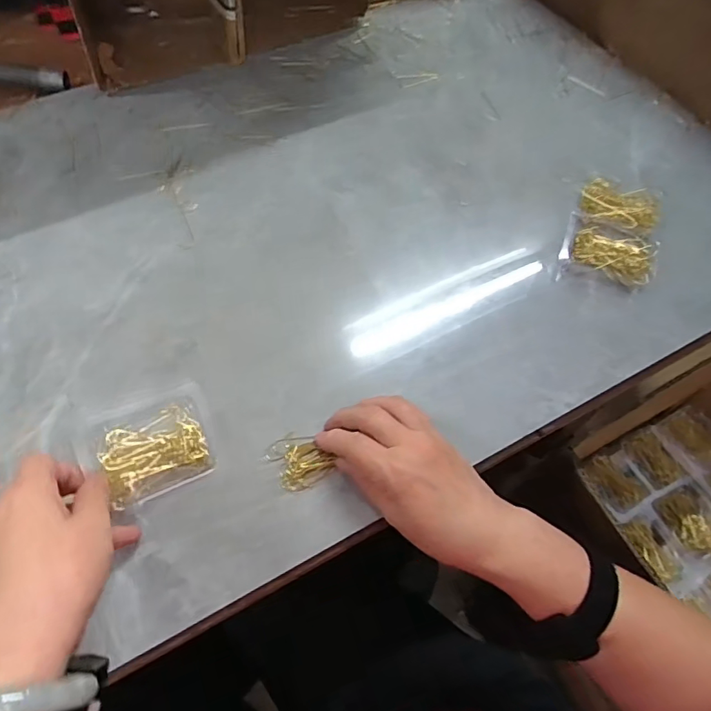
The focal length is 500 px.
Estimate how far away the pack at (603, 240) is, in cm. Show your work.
Endpoints: (643, 189), (611, 281)
Actual span ≈ 9.5 cm
Apparent span = √((643 − 611)² + (281 − 189)²) = 97 px
Distance = focal length × actual span / apparent span = 500 × 9.5 / 97 = 49.0 cm
